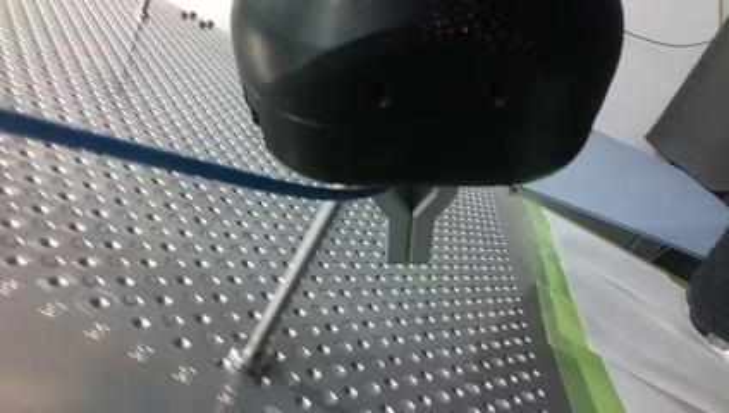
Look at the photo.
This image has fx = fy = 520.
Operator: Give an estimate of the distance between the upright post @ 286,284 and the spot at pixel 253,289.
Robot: 7.2 cm
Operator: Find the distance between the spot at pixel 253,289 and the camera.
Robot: 28.6 cm
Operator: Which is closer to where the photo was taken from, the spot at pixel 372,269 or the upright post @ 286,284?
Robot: the upright post @ 286,284
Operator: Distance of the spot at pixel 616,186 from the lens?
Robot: 99.5 cm
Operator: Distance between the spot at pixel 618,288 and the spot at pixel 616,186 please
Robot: 41.2 cm
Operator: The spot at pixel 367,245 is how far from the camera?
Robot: 39.8 cm
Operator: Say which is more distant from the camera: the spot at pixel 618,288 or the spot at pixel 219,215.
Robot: the spot at pixel 618,288
